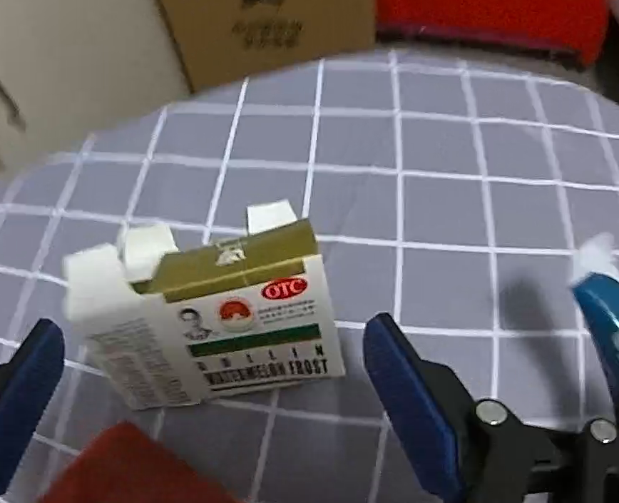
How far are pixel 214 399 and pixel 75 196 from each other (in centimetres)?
12.0

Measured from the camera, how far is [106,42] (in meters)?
0.660

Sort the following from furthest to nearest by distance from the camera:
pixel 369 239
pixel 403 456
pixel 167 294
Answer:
pixel 369 239 > pixel 403 456 > pixel 167 294

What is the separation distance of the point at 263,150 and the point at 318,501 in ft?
0.483

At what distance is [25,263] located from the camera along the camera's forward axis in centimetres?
17.3

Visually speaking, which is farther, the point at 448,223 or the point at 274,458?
the point at 448,223

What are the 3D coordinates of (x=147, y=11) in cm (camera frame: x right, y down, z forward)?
(-32.2, -50.5, 77.6)

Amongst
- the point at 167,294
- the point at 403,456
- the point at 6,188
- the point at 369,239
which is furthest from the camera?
the point at 6,188

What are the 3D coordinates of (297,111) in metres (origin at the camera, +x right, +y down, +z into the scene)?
(-0.005, -0.067, 0.204)

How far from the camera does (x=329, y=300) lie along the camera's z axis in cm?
12.3

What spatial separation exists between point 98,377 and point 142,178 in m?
0.094

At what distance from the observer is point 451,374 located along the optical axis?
0.311 feet

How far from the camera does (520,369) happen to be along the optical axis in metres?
0.146

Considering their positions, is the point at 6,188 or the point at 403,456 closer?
the point at 403,456

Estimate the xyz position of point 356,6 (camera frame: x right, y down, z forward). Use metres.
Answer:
(0.116, -0.486, 0.787)

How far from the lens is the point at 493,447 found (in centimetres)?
7.2

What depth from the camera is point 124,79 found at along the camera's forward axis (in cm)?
73.9

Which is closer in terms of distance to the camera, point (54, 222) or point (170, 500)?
point (170, 500)

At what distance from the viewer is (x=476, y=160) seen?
0.613ft

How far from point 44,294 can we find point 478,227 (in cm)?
18.7

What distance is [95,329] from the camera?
114 mm

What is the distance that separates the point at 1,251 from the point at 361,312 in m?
0.170
